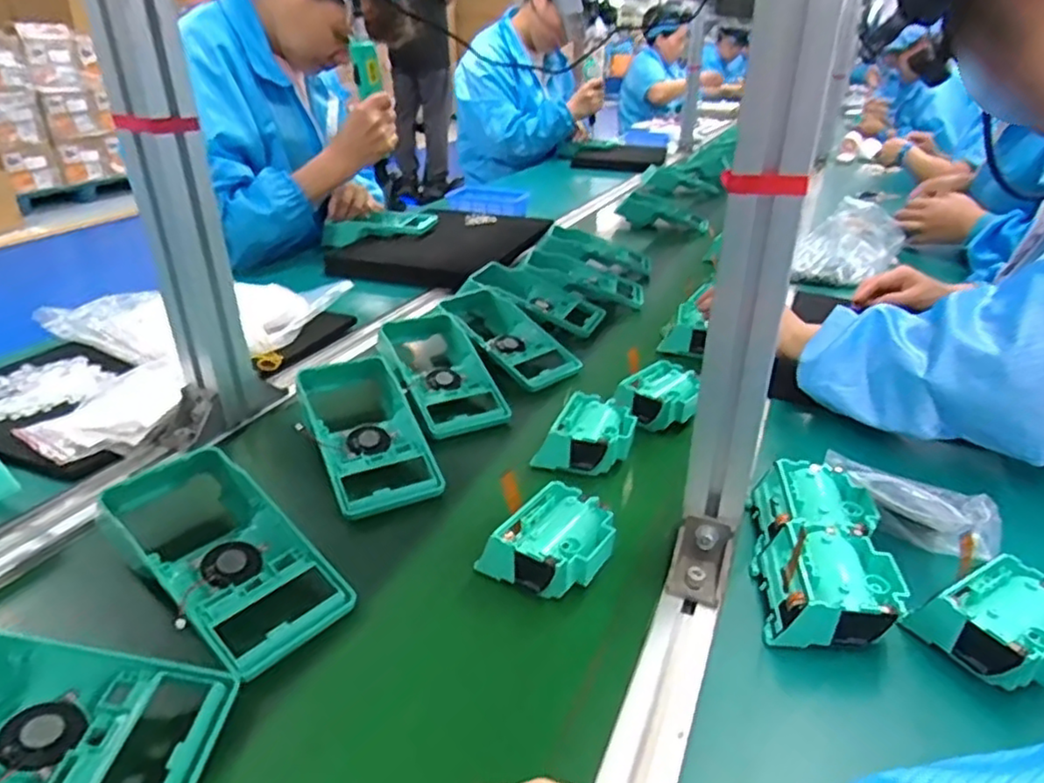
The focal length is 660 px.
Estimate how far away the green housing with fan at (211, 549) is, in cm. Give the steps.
Opposite edges: (141, 473), (299, 647)
Real size ≈ 15.3 cm
Size in the image = sqrt((299 - 141)^2 + (647 - 473)^2) = 235 px
Depth = focal length * real size / size in the image = 660 * 15.3 / 235 = 43.0 cm
